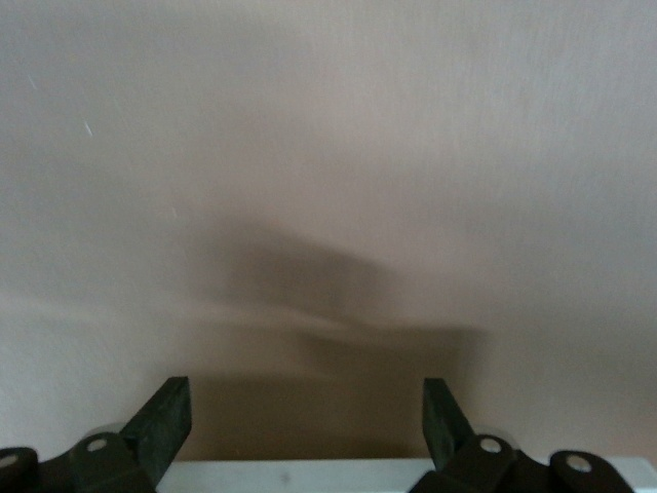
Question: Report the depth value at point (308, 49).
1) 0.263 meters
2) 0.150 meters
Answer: 2)

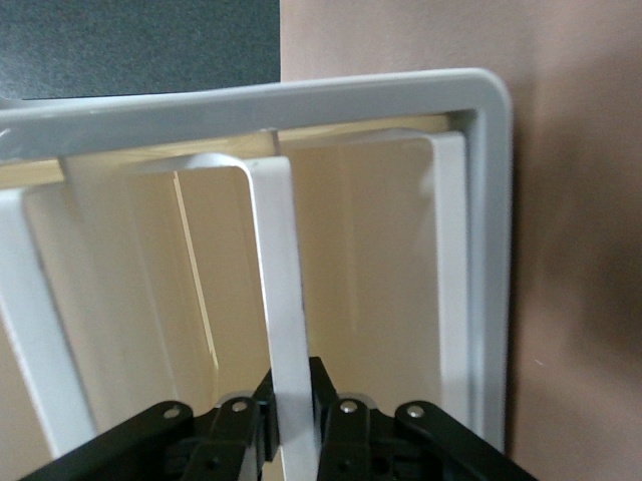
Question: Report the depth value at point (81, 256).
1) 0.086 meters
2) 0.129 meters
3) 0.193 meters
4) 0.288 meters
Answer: 2)

